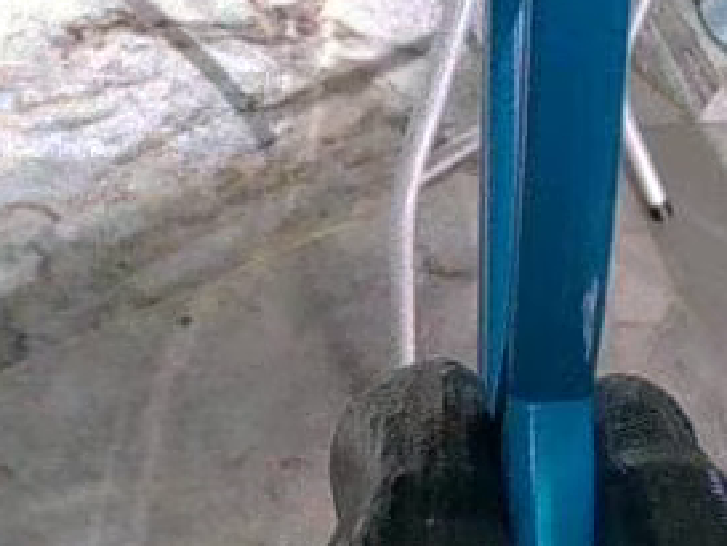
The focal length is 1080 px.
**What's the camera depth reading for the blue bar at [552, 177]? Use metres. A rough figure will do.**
~0.07 metres.

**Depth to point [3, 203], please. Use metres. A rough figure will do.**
~0.95 metres.

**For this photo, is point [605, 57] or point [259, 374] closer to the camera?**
Point [605, 57].

